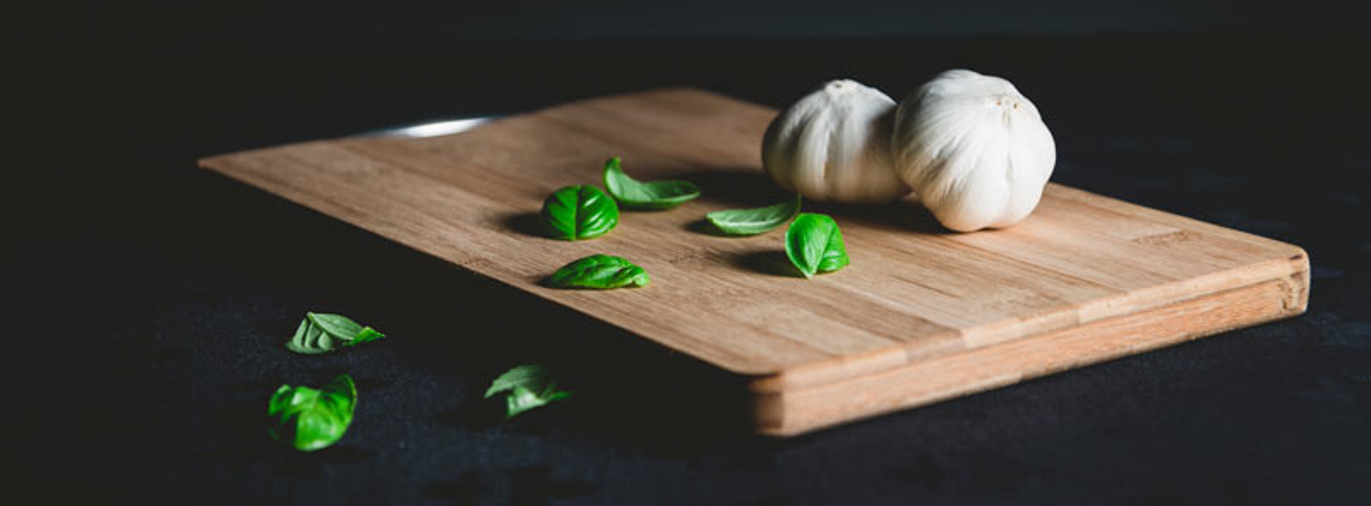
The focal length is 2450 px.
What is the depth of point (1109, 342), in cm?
78.0
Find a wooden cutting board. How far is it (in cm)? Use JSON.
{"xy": [749, 287], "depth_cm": 79.1}
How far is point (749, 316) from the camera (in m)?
0.762
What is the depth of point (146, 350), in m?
0.801
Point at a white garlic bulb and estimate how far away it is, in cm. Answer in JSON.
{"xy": [972, 150], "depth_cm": 82.6}
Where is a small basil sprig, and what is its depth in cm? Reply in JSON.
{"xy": [598, 273], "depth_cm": 78.3}
